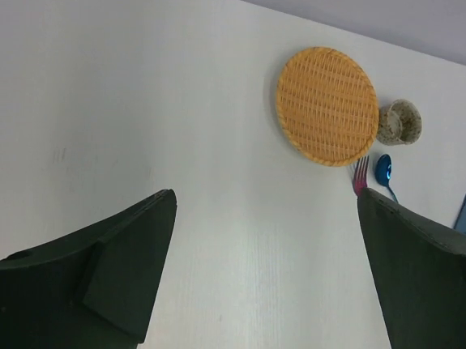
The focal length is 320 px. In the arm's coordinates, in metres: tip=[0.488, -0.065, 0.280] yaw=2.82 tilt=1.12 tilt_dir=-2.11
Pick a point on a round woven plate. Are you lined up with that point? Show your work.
Round woven plate: at (327, 105)
Spot straight below the gripper: (179, 211)
Offset right in the picture ≈ 0.202 m
Offset up in the picture ≈ 0.156 m
Picture right, in the arm's axes = (cos(yaw), sin(yaw)) = (cos(2.82), sin(2.82)) = (-0.949, 0.316)
Picture up, in the arm's axes = (-sin(yaw), cos(yaw)) = (-0.316, -0.949)
Move = offset right · picture right + offset up · picture up = 0.202 · (-0.949, 0.316) + 0.156 · (-0.316, -0.949) = (-0.241, -0.084) m
Target = tip + move = (0.488, -0.065) + (-0.241, -0.084) = (0.247, -0.149) m
Distance to move = √((-0.241)² + (-0.084)²) = 0.255 m
Lined up (within 0.02 m)? 0.255 ≥ 0.02, so no
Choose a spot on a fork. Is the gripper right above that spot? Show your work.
Fork: at (362, 164)
Spot straight below the gripper: (179, 211)
Offset right in the picture ≈ 0.275 m
Offset up in the picture ≈ 0.075 m
Picture right, in the arm's axes = (cos(yaw), sin(yaw)) = (cos(2.82), sin(2.82)) = (-0.949, 0.316)
Picture up, in the arm's axes = (-sin(yaw), cos(yaw)) = (-0.316, -0.949)
Move = offset right · picture right + offset up · picture up = 0.275 · (-0.949, 0.316) + 0.075 · (-0.316, -0.949) = (-0.285, 0.016) m
Target = tip + move = (0.488, -0.065) + (-0.285, 0.016) = (0.203, -0.049) m
Distance to move = √((-0.285)² + 0.016²) = 0.285 m
Lined up (within 0.02 m)? 0.285 ≥ 0.02, so no
